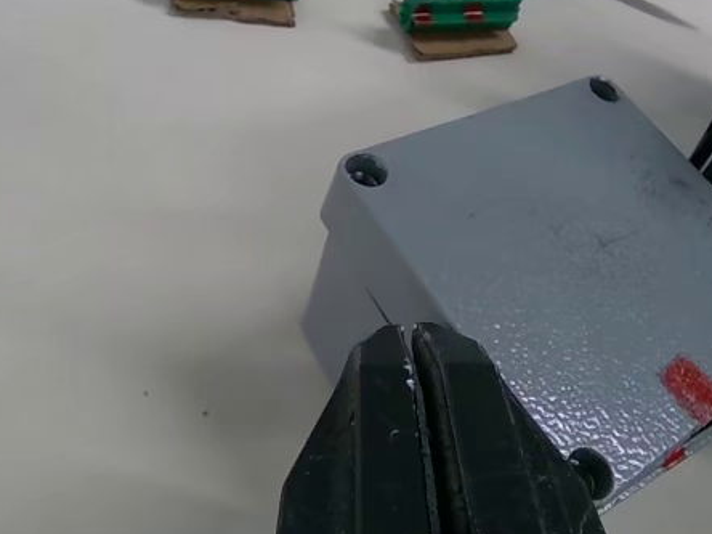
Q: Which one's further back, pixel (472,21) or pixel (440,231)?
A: pixel (472,21)
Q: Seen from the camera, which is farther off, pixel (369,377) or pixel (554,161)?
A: pixel (554,161)
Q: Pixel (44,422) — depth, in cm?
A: 13 centimeters
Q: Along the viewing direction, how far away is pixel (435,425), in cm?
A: 7 centimeters
